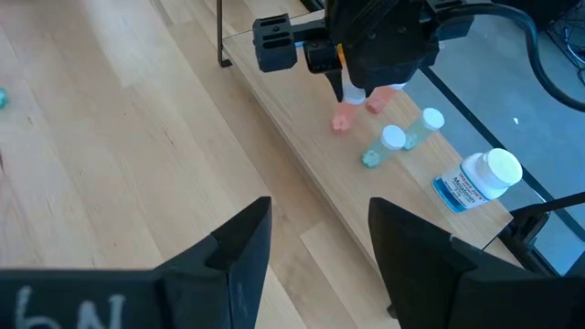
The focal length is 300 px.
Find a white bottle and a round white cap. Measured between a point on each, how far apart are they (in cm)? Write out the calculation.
White bottle: pixel (472, 184), depth ~ 31.3 cm
Round white cap: pixel (393, 137), depth ~ 30.9 cm
Difference in the image plane ~ 9.9 cm
Depth difference = 31.3 - 30.9 = 0.4 cm
Distance = sqrt(difference in the image plane**2 + depth difference**2) = sqrt(9.9**2 + 0.4**2) = 9.9 cm
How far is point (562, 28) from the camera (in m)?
2.148
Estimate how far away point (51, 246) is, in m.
0.297
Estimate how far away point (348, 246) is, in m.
0.361
